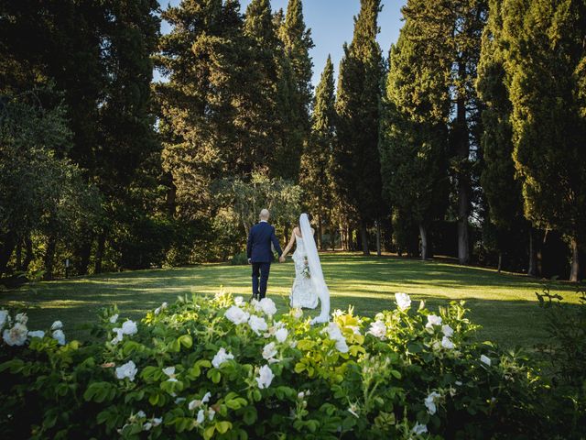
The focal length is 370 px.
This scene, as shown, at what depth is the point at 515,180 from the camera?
16078mm

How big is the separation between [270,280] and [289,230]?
18.4 metres

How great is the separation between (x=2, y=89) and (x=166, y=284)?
814 centimetres

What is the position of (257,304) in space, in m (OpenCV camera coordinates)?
(-0.22, 0.52, 2.27)

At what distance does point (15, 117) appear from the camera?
8922mm

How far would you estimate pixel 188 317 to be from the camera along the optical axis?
8.00ft

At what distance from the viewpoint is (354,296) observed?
30.7ft

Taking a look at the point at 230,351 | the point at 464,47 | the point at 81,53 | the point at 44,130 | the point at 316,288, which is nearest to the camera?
the point at 230,351

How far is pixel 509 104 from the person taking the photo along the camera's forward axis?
54.9ft

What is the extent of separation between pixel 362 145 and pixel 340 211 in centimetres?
671

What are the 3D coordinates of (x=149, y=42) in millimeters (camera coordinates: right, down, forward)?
(-7153, -8844, 18500)

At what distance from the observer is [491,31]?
17688mm

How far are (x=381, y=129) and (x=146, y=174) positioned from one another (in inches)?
615

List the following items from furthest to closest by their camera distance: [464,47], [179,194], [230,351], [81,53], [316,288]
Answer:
[179,194] > [464,47] > [81,53] > [316,288] > [230,351]

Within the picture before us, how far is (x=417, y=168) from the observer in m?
22.3

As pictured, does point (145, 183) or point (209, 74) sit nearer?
point (145, 183)

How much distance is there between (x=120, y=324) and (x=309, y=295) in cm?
655

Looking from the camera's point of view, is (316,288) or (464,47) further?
(464,47)

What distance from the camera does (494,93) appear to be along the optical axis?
17062 mm

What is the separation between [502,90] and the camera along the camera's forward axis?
1695 centimetres

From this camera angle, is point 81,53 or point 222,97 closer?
point 81,53

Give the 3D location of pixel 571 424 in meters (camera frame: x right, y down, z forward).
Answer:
(1.29, 0.95, 1.71)

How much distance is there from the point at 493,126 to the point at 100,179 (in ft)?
60.0
